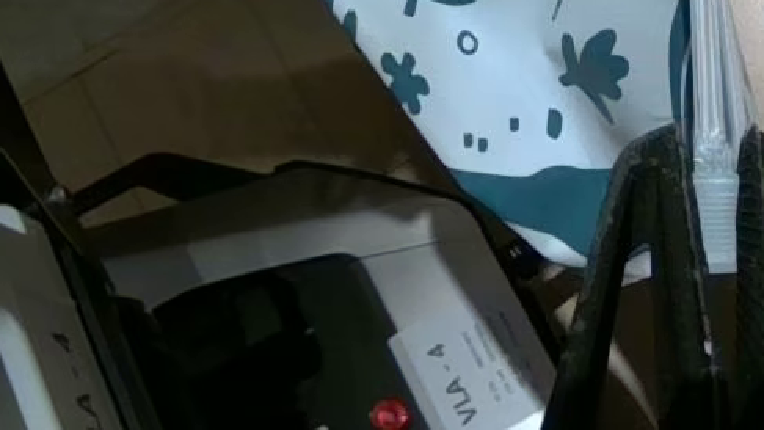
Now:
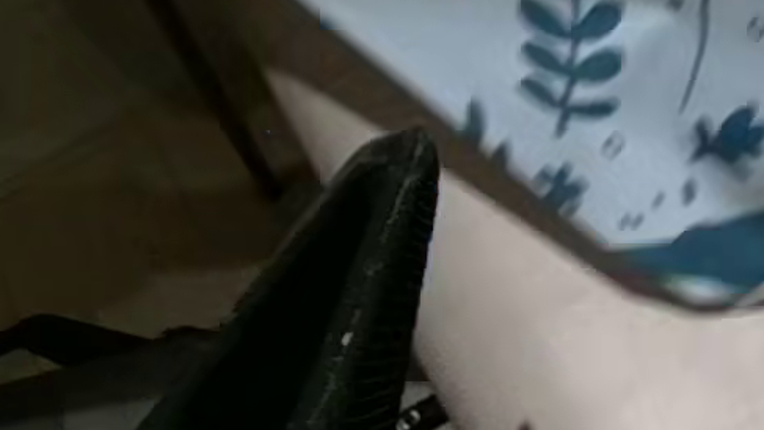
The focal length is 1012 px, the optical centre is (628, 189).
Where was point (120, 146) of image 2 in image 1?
[212, 3]
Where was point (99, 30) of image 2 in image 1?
out of view
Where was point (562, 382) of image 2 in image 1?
out of view
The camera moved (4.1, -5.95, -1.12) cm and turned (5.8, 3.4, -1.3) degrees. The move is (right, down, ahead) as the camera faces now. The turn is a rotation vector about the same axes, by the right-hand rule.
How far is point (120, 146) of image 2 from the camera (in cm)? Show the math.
Same point in image 1: (212, 3)
Lens distortion: small
Corrected for the turn = (212, 3) rotated by (-5.8, -3.4, 1.3) degrees = (150, 94)
Shift in y = 94 - 146 = -52 px
Pixels from centre = 94 - 189 = -95 px
Depth = (focal length · move down - pixels from centre · move ahead) / shift = (1012 · (-5.95) - (-95) · (-1.12)) / (-52) = (-6021.4 - 106.4) / (-52) = -6127.8 / (-52) = 117.8 cm
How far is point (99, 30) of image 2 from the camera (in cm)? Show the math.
Same point in image 1: out of view, so can't triangulate
Depth ≈ 122.7 cm
